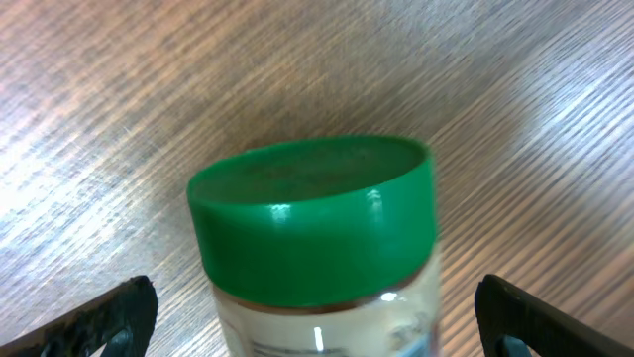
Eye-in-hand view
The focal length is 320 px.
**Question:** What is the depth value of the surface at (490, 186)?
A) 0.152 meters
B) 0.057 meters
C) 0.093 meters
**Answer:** A)

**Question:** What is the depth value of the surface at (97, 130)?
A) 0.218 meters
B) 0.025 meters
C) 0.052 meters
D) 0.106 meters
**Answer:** D)

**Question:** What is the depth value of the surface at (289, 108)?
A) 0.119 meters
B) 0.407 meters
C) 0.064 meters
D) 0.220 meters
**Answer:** A)

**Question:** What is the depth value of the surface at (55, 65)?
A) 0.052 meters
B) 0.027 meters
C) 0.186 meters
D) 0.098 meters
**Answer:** D)

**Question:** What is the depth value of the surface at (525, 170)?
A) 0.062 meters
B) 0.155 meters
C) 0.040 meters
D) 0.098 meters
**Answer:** B)

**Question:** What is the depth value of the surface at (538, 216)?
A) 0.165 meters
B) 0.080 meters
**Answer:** A)

